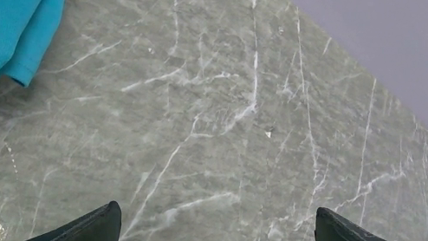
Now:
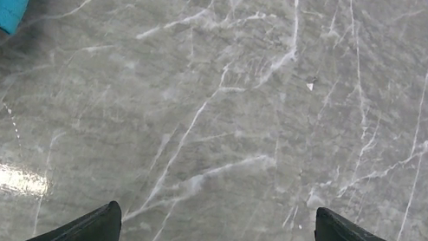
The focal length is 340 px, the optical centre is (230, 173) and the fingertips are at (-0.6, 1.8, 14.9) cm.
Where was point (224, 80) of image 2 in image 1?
[195, 128]
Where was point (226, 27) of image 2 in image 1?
[197, 83]
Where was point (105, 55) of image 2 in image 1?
[94, 104]
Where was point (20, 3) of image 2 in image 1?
[35, 62]
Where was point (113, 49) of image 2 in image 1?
[100, 100]
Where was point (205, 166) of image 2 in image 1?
[179, 200]
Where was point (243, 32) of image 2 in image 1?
[211, 88]
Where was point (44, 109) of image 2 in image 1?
[40, 148]
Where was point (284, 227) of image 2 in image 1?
out of view
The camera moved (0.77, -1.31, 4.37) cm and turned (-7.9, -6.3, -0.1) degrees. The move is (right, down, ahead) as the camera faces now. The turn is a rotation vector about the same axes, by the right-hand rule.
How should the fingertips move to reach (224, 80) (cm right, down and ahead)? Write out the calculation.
Same point in image 1: (195, 128)
Lens distortion: small
With the camera's turn undone = (195, 128) rotated by (7.9, 6.3, 0.1) degrees = (232, 79)
Disparity in x = 232 − 224 = 8 px, too small to triangulate
Depth by eye ≈ 32.1 cm
Right of the camera = (x − centre x) × depth / focal length = (224 − 230) × 32.1 / 340 = -0.6 cm
Down from the camera = (y − centre y) × depth / focal length = (80 − 173) × 32.1 / 340 = -8.8 cm
From the fingertips = (right, down, depth) − fingertips = (-0.6, -8.8, 32.1) − (-0.6, 1.8, 14.9) = (0.0, -10.6, 17.2) cm
Would closing now pinch that exact spot? no
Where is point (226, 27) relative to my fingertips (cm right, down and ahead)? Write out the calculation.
Same point in image 1: (197, 83)
Lens distortion: small
With the camera's turn undone = (197, 83) rotated by (7.9, 6.3, 0.1) degrees = (234, 31)
Disparity in x = 234 − 226 = 8 px, too small to triangulate
Depth by eye ≈ 33.3 cm
Right of the camera = (x − centre x) × depth / focal length = (226 − 230) × 33.3 / 340 = -0.4 cm
Down from the camera = (y − centre y) × depth / focal length = (27 − 173) × 33.3 / 340 = -14.3 cm
From the fingertips = (right, down, depth) − fingertips = (-0.4, -14.3, 33.3) − (-0.6, 1.8, 14.9) = (0.2, -16.1, 18.4) cm
Would closing now pinch that exact spot? no
